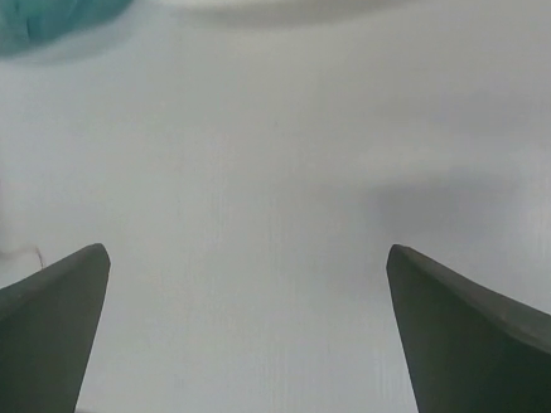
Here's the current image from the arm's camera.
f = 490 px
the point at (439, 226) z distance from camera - 33 centimeters.
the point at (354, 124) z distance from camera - 35 centimeters.
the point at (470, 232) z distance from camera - 33 centimeters.
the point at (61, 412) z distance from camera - 11 centimeters.
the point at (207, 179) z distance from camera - 40 centimeters.
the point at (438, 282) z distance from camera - 11 centimeters.
